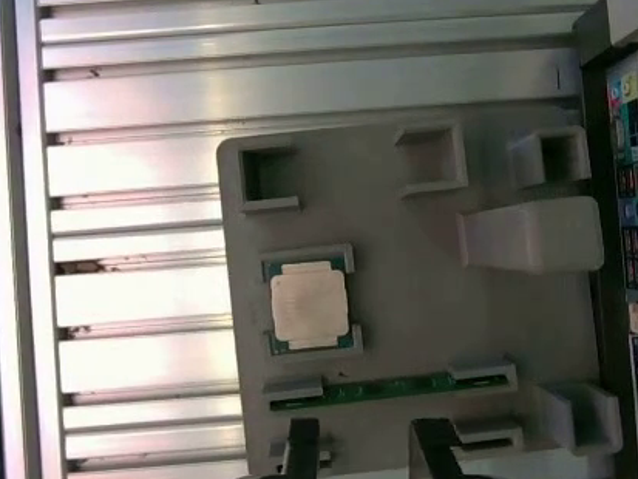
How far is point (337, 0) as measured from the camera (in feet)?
1.240

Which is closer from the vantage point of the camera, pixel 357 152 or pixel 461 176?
pixel 461 176

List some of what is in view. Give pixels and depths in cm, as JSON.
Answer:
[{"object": "tray", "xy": [458, 359], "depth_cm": 37.1}, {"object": "cpu", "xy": [306, 303], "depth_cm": 35.5}]

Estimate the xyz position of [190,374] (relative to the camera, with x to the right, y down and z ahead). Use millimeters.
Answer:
(-78, 82, 377)

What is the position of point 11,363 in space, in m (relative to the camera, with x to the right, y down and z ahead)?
(-0.186, 0.075, 0.374)

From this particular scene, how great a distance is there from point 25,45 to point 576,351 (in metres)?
0.388

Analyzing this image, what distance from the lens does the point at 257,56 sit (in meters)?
0.378

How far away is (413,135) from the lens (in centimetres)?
34.3

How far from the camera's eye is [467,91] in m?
0.377

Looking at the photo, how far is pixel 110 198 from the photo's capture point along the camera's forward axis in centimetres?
37.9

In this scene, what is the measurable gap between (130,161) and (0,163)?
7.9 centimetres

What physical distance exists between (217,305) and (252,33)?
0.170m

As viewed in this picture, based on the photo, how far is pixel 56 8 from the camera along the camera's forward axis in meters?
0.377

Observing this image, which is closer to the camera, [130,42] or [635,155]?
[635,155]

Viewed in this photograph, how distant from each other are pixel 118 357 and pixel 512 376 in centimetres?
23.3

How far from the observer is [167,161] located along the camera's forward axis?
0.376 m

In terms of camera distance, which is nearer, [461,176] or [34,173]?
[461,176]

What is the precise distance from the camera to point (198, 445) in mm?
378
